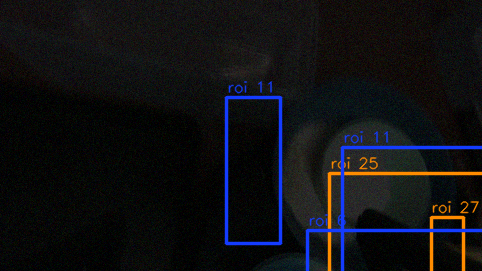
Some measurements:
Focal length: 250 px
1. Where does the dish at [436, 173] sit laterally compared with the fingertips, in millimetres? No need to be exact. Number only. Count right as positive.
214
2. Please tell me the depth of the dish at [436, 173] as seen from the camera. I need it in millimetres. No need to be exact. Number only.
267
